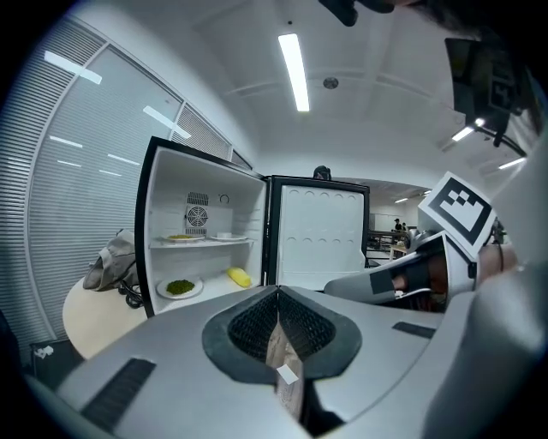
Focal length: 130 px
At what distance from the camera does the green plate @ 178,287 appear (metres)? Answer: 0.33
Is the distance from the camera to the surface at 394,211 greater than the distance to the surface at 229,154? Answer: Yes
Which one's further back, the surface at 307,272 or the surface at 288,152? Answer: surface at 288,152
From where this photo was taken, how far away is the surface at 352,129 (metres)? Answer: 2.31
